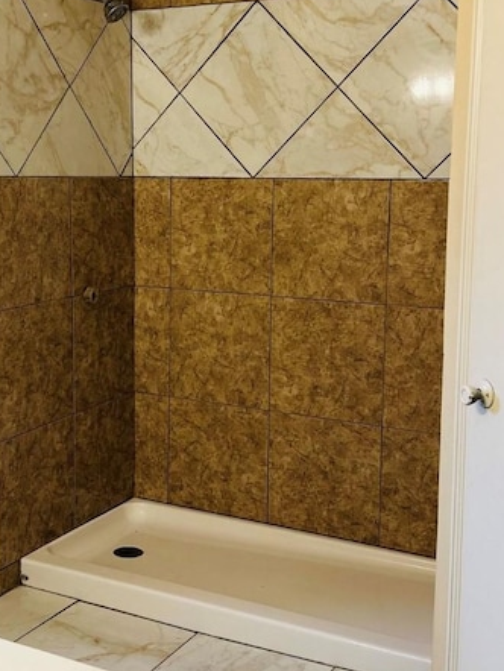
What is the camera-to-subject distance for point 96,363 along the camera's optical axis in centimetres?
343

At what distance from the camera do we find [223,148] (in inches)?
133

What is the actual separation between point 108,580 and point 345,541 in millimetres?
841

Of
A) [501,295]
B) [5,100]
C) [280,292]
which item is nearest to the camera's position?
[501,295]

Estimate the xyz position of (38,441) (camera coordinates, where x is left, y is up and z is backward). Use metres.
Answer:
(0.71, -0.35, -3.16)

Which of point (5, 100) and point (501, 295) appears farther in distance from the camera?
point (5, 100)

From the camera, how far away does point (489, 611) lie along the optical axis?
2.18m

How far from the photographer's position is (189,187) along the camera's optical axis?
3.48 meters

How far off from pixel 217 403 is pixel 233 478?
0.28 meters

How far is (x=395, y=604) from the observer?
304 cm

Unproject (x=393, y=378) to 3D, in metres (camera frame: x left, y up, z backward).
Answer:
(-0.46, -0.14, -3.22)

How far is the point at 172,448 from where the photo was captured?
12.1ft

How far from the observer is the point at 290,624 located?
280cm

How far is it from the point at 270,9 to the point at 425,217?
889 millimetres

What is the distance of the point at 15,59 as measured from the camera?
288cm

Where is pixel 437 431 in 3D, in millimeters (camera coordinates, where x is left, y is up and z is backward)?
(-596, -308, -3180)

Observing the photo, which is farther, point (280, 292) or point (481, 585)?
point (280, 292)

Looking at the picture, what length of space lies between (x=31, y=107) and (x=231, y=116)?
736mm

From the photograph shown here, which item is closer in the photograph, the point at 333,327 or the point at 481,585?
the point at 481,585

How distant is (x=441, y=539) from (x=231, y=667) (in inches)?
30.4

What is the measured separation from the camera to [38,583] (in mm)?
3117

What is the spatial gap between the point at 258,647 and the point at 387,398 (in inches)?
35.7

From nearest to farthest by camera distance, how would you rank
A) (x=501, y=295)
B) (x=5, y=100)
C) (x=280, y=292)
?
1. (x=501, y=295)
2. (x=5, y=100)
3. (x=280, y=292)
